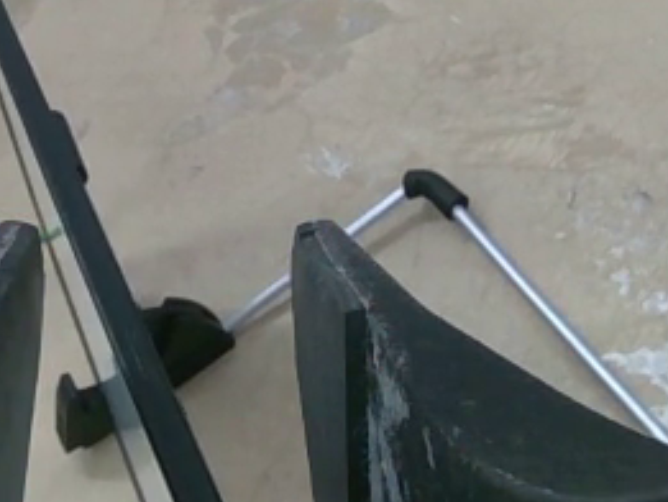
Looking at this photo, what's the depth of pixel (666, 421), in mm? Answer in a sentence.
Looking through the camera, pixel (666, 421) is about 355 mm away.

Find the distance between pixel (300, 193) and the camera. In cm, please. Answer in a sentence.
The estimated depth of pixel (300, 193) from the camera is 45.6 cm.

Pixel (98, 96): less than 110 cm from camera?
Yes

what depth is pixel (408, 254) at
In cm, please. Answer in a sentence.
In camera coordinates, pixel (408, 254) has a depth of 42.0 cm.

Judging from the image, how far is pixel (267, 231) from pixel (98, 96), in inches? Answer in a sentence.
Pixel (267, 231) and pixel (98, 96) sit about 5.6 in from each other.

